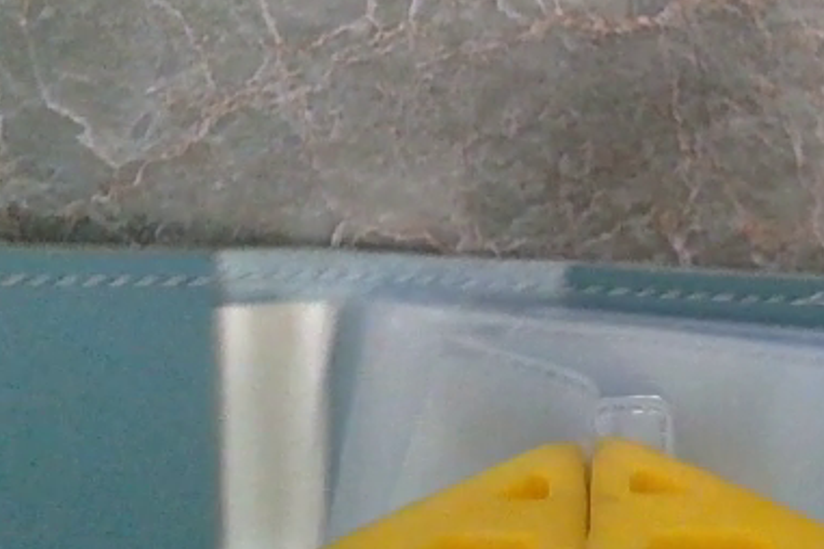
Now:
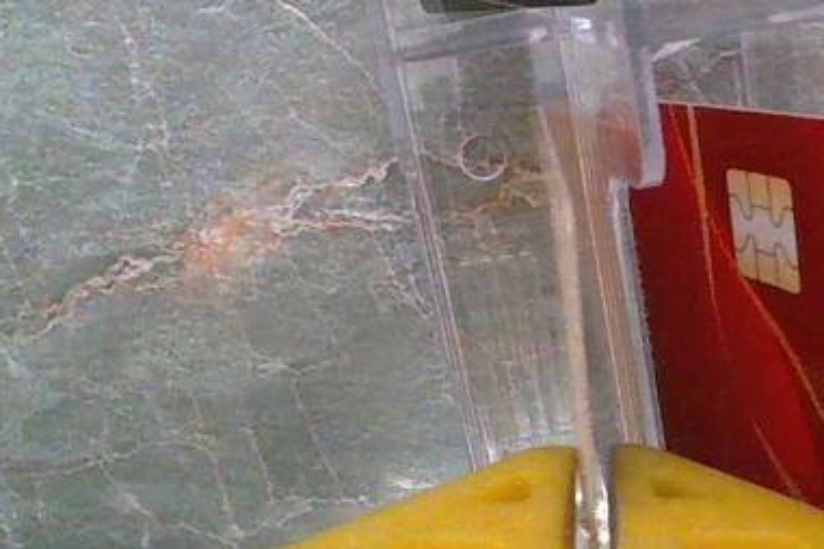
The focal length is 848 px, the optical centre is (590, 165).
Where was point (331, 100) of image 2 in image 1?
out of view
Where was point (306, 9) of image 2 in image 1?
out of view
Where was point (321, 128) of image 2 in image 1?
out of view
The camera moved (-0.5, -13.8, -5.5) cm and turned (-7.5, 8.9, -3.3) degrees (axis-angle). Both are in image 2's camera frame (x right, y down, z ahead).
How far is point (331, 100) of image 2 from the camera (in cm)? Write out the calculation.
Same point in image 1: out of view, so can't triangulate
Estimated depth ≈ 12.1 cm
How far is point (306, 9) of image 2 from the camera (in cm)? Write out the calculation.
Same point in image 1: out of view, so can't triangulate
Estimated depth ≈ 11.8 cm
